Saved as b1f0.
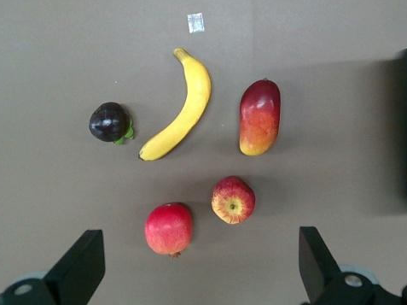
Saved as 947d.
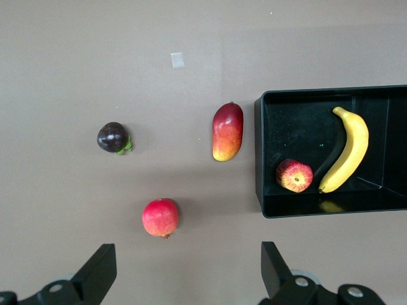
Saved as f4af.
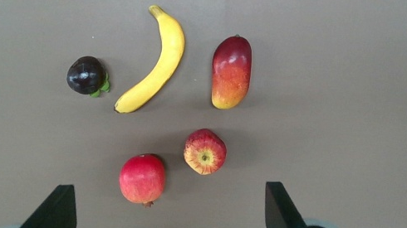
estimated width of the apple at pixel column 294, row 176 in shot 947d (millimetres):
73
